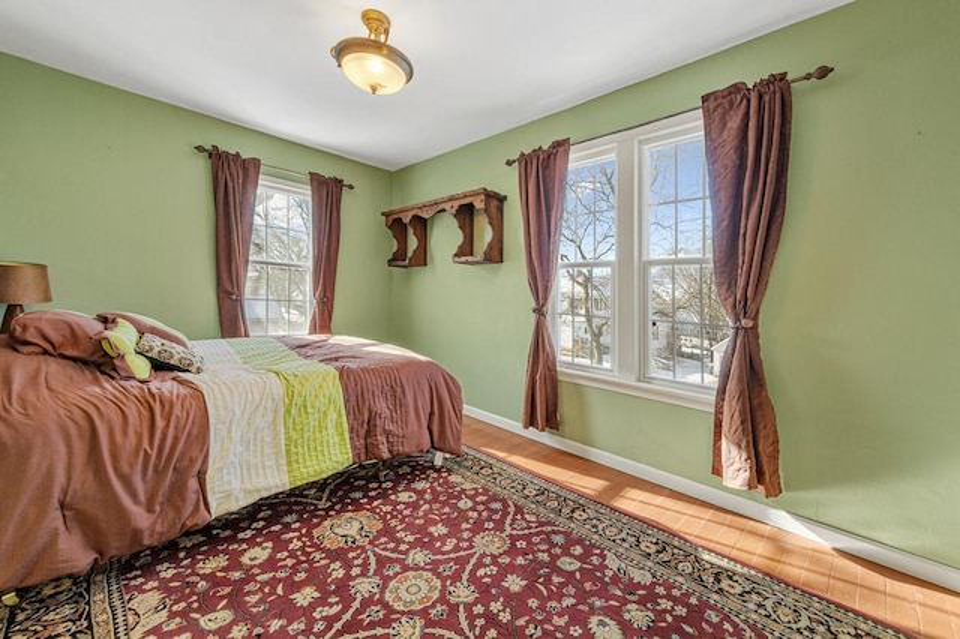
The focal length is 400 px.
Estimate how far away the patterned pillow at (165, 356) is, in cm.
198.1
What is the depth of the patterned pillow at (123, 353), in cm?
175.1
